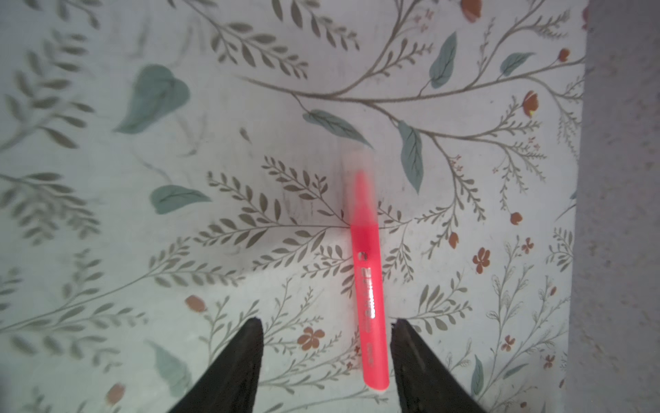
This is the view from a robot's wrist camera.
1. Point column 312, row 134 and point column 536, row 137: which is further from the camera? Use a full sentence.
Checking point column 312, row 134 against point column 536, row 137, the farther from the camera turns out to be point column 536, row 137.
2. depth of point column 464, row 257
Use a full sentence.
From where the picture was taken, point column 464, row 257 is about 6.2 inches away.
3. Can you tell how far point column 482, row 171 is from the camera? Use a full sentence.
The z-distance from the camera to point column 482, row 171 is 6.0 inches.
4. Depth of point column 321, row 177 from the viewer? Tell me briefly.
Point column 321, row 177 sits 4.8 inches from the camera.
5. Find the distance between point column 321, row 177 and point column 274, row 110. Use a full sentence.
The vector from point column 321, row 177 to point column 274, row 110 has a length of 1.5 inches.
